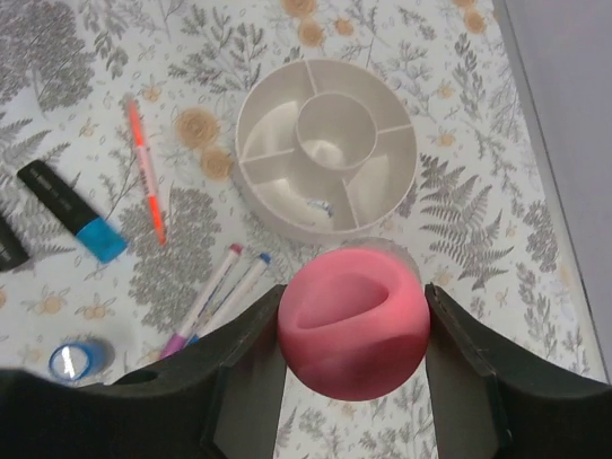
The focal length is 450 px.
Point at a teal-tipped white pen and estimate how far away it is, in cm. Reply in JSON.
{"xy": [224, 311], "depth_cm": 40.1}
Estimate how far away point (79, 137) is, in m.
0.398
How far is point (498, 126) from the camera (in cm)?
51.4
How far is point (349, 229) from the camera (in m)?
0.367
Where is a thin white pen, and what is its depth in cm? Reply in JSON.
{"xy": [204, 298], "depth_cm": 39.8}
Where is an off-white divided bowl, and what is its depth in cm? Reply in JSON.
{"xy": [328, 142], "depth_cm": 42.6}
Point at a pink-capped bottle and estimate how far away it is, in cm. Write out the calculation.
Pixel: (352, 309)
Edges: (353, 248), (353, 399)
Size in the image = 399 - 248 = 151 px
Real size ~ 4.4 cm
Distance from the camera = focal length * real size / size in the image = 450 * 4.4 / 151 = 13.1 cm
